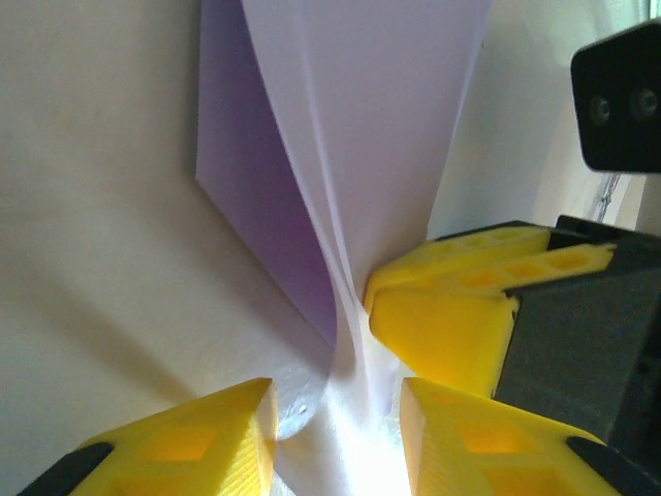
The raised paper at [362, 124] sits 10.6 centimetres from the camera.
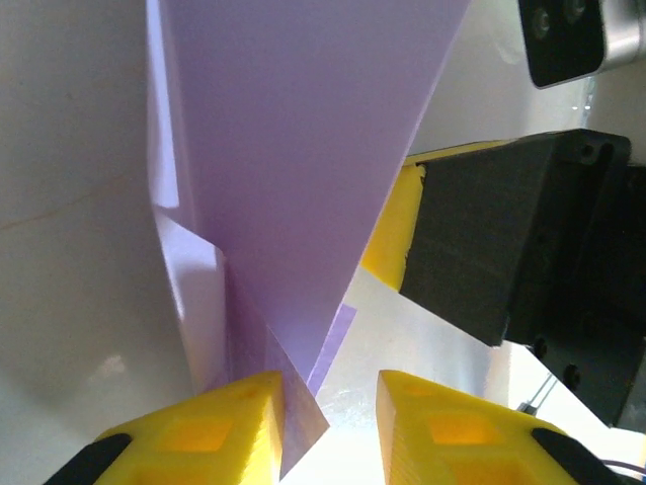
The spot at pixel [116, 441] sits 6.1 centimetres from the camera.
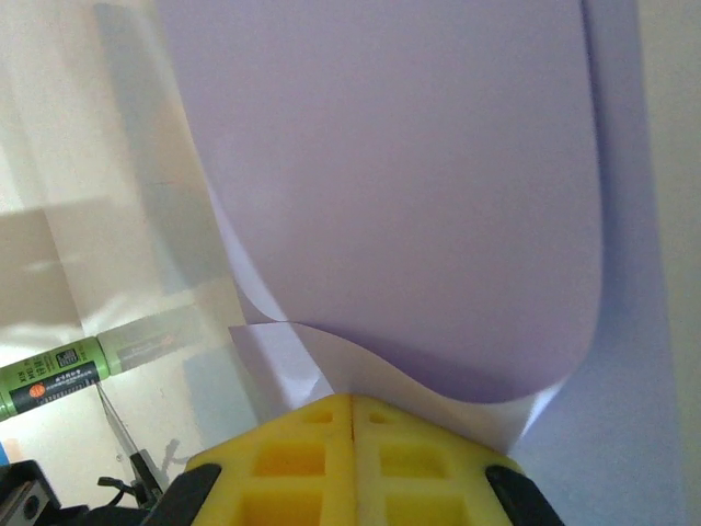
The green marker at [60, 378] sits 42.3 centimetres from the camera.
